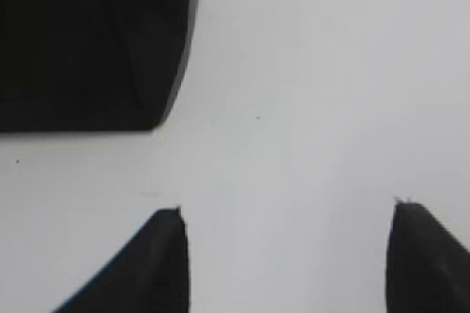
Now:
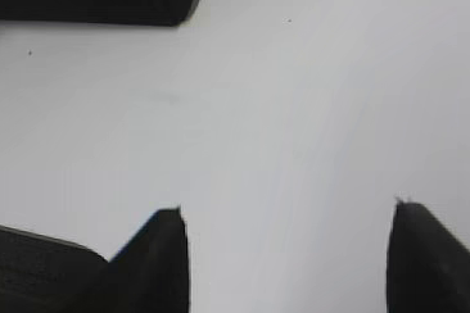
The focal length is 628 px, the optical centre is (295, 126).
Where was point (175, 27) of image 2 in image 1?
[150, 131]
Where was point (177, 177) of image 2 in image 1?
hidden
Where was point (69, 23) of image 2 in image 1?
[53, 132]
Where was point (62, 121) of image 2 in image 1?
[44, 221]
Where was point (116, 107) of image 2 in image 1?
[95, 204]
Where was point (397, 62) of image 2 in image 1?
[355, 148]
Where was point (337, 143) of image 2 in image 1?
[304, 224]
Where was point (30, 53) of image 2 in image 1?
[15, 160]
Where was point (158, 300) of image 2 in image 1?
on the gripper
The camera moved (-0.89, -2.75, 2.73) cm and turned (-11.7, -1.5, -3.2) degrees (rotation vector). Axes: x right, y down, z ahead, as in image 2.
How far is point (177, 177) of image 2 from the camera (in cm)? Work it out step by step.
In image 1: hidden, so can't triangulate
Estimated depth ≈ 35.1 cm
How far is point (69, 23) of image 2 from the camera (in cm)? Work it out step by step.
In image 1: (53, 132)
Lens distortion: small
Corrected for the turn = (53, 132) rotated by (11.7, 1.5, 3.2) degrees = (70, -11)
Parallax in y = -11 − 23 = -34 px
Pixels from centre = -11 − 126 = -137 px
Depth = (focal length × move down − pixels from centre × move ahead) / parallax = (628 × (-2.75) − (-137) × 2.73) / (-34) = (-1727 − (-374.01)) / (-34) = -1352.99 / (-34) = 39.8 cm
